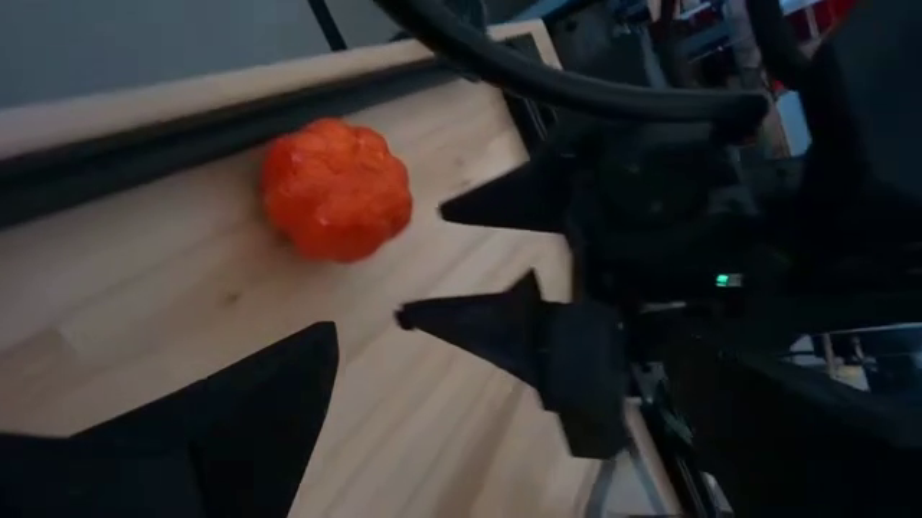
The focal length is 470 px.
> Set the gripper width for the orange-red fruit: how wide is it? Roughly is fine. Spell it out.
Three inches.
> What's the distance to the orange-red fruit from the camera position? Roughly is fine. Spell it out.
Nine inches.
